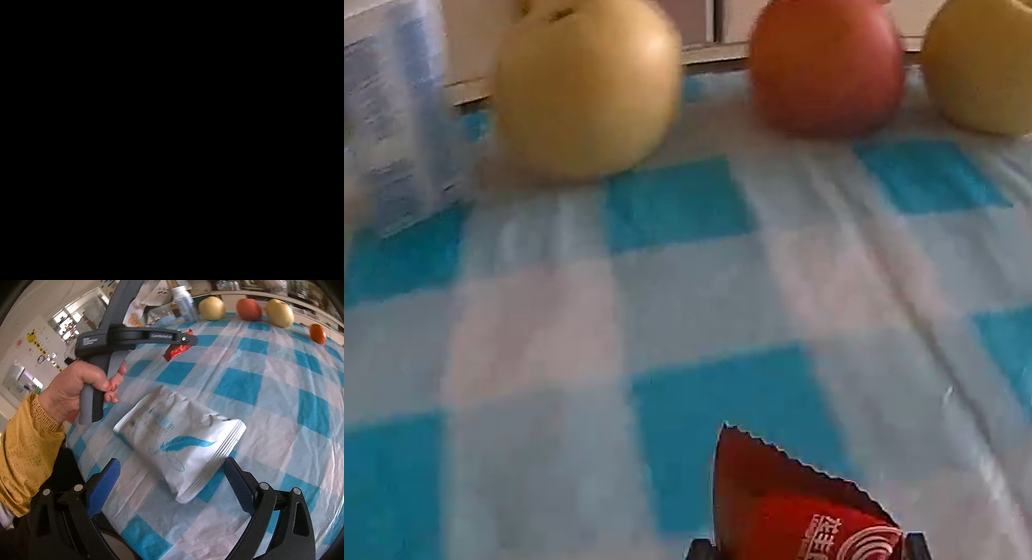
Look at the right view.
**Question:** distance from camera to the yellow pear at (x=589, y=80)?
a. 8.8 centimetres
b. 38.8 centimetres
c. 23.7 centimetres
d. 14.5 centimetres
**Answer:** c.

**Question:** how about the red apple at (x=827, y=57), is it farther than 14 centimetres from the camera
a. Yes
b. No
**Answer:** a.

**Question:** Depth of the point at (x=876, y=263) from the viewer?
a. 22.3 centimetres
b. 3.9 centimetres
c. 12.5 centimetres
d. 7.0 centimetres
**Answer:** a.

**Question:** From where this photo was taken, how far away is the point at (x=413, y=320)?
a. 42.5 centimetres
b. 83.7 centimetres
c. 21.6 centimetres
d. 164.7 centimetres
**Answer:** c.

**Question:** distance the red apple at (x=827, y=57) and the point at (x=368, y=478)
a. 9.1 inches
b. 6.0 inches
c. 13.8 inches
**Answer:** a.

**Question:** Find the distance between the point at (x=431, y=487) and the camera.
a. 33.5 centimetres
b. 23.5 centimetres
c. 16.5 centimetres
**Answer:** c.

